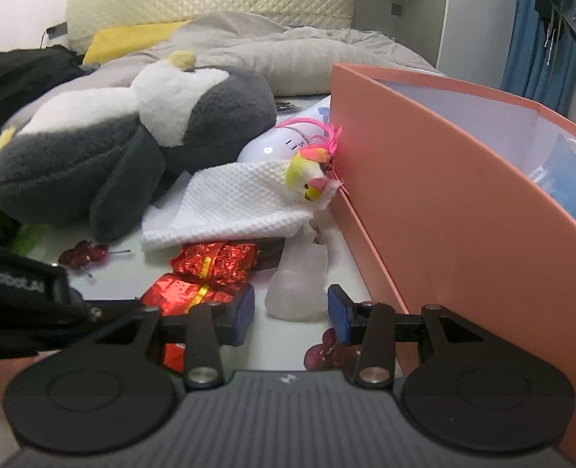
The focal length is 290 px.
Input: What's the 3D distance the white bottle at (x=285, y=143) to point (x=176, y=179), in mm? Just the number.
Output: 104
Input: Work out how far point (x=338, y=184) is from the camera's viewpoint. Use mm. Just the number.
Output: 217
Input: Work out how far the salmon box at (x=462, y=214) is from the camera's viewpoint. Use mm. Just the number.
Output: 95
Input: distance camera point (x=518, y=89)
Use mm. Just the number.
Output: 1456
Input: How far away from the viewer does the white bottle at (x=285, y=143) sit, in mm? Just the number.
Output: 238
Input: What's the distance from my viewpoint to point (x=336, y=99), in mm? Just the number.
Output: 215
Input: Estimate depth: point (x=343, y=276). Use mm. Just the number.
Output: 200
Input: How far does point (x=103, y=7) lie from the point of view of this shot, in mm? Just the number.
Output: 1067
